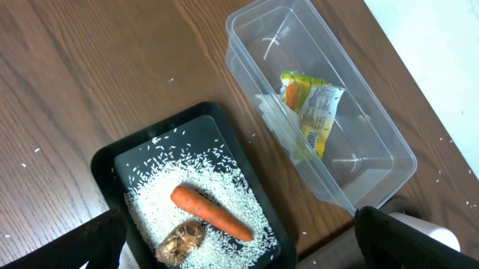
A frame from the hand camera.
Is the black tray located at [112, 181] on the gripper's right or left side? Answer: left
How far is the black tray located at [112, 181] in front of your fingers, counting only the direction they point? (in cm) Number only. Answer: 20.2
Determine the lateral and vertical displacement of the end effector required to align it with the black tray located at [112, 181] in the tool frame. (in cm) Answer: left: 17.9, down: 13.5
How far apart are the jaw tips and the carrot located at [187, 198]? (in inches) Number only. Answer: 10.0
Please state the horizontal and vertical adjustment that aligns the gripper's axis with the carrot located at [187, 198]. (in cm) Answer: left: 7.3, down: 15.2
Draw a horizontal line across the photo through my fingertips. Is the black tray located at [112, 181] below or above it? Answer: above
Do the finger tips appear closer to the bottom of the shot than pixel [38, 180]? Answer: yes
